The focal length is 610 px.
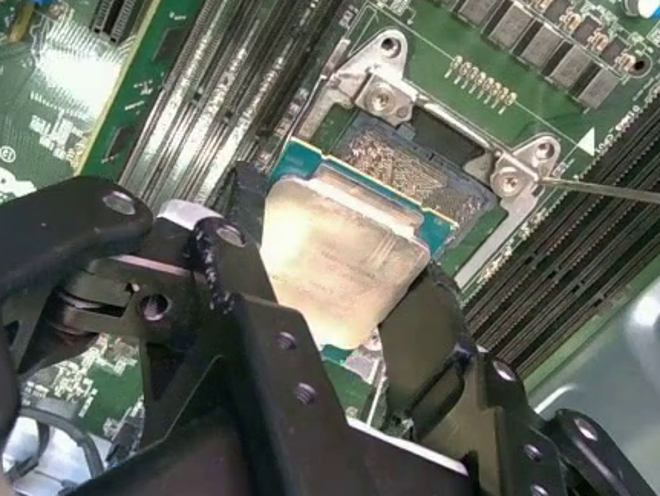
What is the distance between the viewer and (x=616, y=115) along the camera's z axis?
0.592 feet

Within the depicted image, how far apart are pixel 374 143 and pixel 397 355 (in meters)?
0.07

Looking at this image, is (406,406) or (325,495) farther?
(406,406)

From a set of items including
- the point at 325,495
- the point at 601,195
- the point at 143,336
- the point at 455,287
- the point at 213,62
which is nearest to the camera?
the point at 325,495

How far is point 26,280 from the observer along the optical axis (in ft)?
0.25

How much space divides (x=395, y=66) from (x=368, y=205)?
0.05 meters

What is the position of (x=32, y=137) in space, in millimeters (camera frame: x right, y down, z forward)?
(-90, -34, 181)

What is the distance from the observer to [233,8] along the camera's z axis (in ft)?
0.53

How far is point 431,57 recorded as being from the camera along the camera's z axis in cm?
17.2

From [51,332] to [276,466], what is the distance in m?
0.05

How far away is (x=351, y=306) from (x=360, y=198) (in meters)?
0.03

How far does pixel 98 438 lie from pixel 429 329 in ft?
0.56

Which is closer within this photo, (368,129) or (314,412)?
(314,412)

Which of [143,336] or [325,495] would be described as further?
[143,336]

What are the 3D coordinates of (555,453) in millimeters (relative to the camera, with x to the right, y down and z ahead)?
(36, 33, 97)

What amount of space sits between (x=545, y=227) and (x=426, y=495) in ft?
0.44

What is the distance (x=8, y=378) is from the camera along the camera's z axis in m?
0.06

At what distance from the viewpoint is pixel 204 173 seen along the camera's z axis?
0.19 meters

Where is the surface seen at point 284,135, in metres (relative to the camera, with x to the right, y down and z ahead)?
(-0.014, -0.033, 0.181)

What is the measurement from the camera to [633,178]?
0.19 meters

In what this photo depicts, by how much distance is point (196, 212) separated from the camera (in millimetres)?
123

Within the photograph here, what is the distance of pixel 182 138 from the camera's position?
7.07 inches

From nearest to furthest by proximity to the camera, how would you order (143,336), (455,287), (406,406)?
(143,336) < (406,406) < (455,287)
